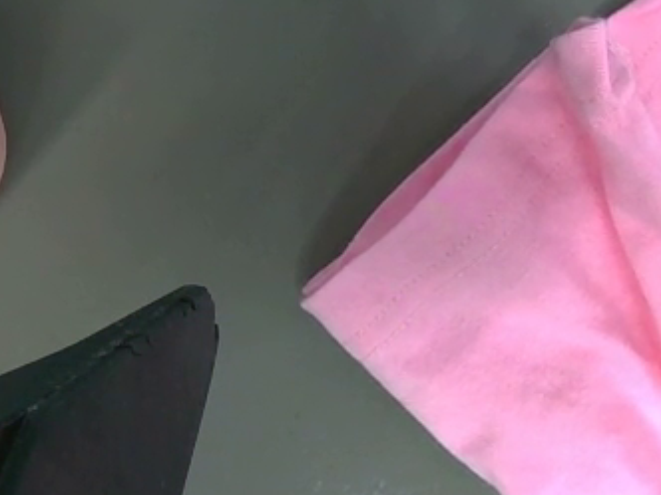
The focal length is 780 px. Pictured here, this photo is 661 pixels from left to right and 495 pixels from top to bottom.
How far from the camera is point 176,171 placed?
0.21 meters

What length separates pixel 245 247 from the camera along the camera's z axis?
20.9 cm

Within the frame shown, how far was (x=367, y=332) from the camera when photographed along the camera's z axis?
0.20m

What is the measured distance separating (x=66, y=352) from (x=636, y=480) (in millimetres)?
164

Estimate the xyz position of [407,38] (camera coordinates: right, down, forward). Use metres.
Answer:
(0.021, -0.056, 0.205)

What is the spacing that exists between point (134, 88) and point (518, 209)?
0.335ft

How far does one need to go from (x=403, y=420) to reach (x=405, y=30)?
107 mm

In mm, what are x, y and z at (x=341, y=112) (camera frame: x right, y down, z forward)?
(3, -36, 207)

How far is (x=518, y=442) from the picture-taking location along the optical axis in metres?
0.21

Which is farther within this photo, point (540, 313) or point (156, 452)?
point (540, 313)

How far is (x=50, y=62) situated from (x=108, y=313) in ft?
0.21

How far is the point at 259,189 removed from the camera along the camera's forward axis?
208 millimetres

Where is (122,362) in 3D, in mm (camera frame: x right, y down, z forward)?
(-28, 16, 113)

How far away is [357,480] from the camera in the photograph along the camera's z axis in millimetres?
219

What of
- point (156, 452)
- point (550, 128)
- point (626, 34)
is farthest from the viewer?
point (626, 34)

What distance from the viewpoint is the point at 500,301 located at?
195 millimetres

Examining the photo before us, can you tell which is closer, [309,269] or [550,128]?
[550,128]

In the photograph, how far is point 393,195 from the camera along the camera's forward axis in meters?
0.20

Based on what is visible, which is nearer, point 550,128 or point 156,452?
point 156,452

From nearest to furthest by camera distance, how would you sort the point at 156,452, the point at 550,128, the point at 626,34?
the point at 156,452, the point at 550,128, the point at 626,34

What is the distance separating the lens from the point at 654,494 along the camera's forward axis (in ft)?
0.69

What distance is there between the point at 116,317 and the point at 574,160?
124 mm

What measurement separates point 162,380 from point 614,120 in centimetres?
10.7
